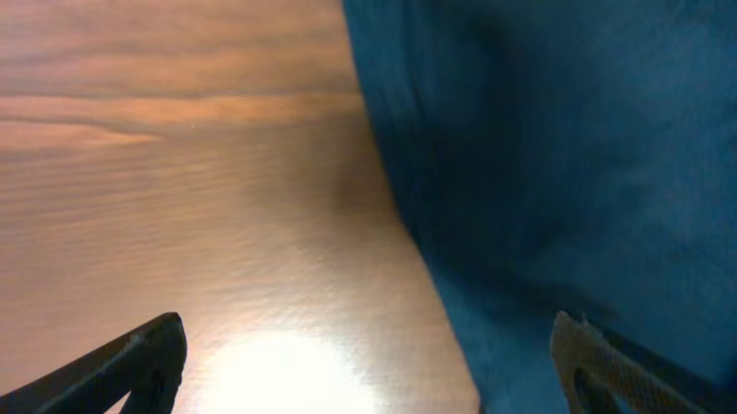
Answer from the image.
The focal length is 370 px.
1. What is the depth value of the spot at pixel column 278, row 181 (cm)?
About 18.7 centimeters.
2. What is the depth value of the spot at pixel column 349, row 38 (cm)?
About 19.2 centimeters.
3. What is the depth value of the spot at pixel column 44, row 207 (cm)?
About 18.8 centimeters.
